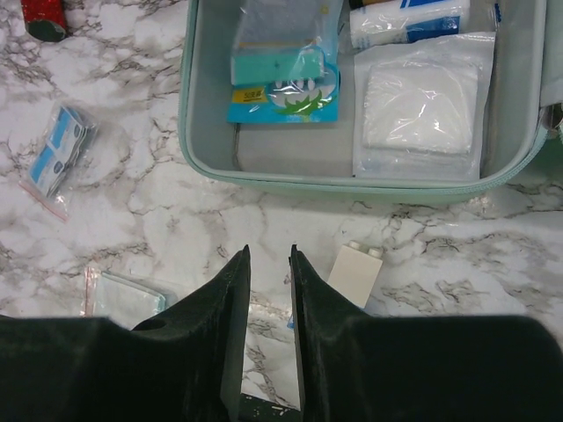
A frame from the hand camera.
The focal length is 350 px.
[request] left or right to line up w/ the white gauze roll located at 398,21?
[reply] right
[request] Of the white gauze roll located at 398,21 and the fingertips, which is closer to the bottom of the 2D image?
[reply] the fingertips
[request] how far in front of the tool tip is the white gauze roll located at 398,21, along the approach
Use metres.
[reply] 0.187
